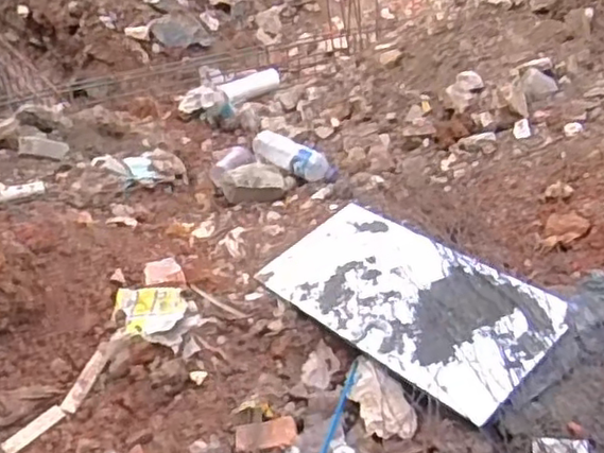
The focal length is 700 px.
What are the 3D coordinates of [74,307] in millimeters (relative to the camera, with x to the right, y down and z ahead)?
(-371, 131, 1174)

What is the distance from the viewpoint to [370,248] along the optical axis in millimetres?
1243

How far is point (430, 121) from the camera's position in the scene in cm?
166.7

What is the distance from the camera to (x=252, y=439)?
1021 millimetres

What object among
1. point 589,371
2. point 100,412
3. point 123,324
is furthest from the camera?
point 123,324

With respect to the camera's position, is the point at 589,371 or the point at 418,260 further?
the point at 418,260

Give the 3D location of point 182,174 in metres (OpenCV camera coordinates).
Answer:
(-0.300, -0.132, 1.768)

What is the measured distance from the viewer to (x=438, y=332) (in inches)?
40.75

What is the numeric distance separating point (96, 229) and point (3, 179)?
423mm

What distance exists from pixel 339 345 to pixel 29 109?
3.996ft

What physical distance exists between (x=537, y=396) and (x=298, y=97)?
151.6cm

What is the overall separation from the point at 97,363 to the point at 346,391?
0.383 meters

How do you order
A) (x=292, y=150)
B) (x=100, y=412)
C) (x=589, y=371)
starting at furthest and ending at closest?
1. (x=292, y=150)
2. (x=100, y=412)
3. (x=589, y=371)

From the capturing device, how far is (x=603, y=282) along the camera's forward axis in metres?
1.035

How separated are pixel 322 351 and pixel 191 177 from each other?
81.6cm

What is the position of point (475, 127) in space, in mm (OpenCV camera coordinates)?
(404, -230, 1595)

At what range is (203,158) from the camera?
1913 mm

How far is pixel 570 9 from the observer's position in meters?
1.974

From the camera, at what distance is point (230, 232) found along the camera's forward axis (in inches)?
57.53

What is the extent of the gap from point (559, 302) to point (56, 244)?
2.781 ft

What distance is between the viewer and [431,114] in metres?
1.694

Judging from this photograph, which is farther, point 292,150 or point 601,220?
point 292,150
